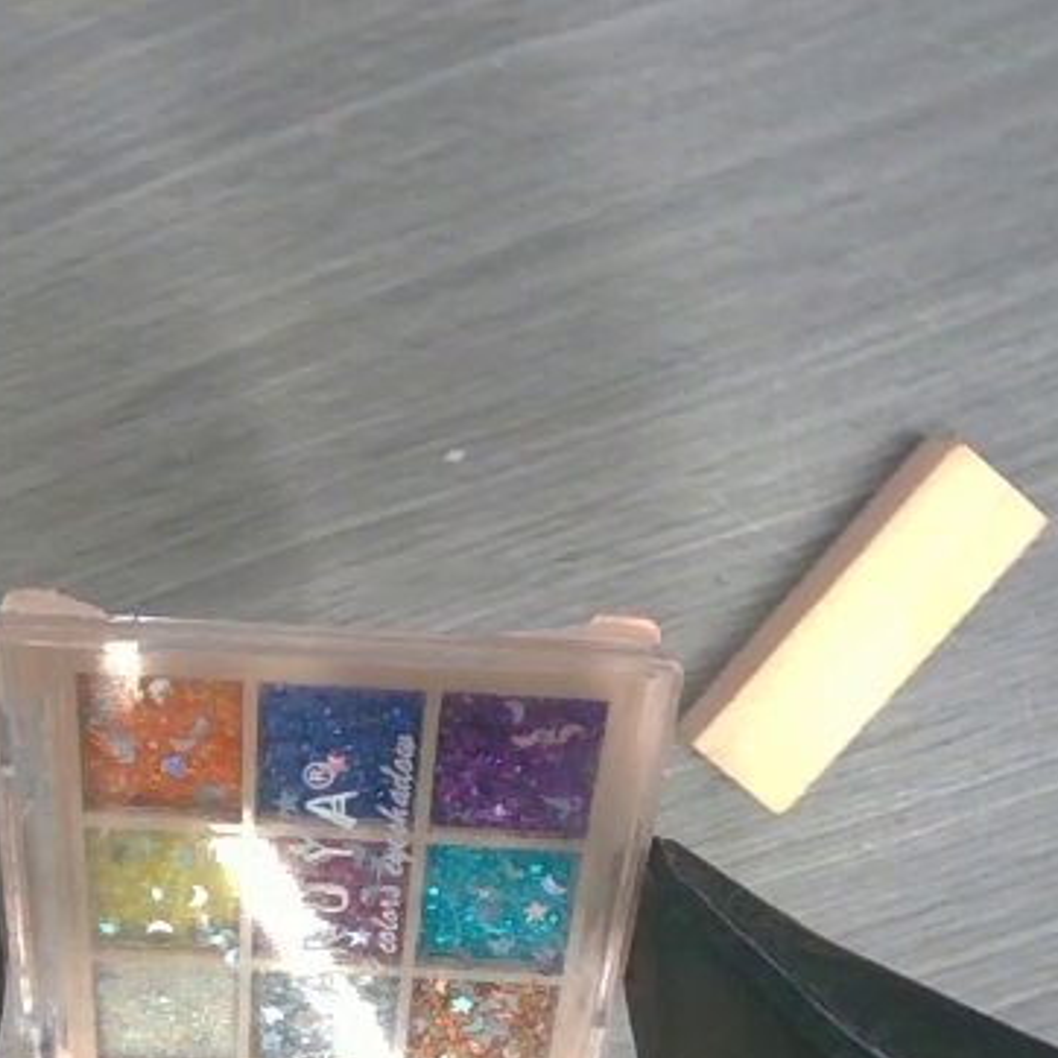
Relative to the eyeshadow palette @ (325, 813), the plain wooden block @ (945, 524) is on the right in the image.
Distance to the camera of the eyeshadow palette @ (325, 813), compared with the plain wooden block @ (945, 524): closer.
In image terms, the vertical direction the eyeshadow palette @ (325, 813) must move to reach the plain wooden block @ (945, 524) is up.
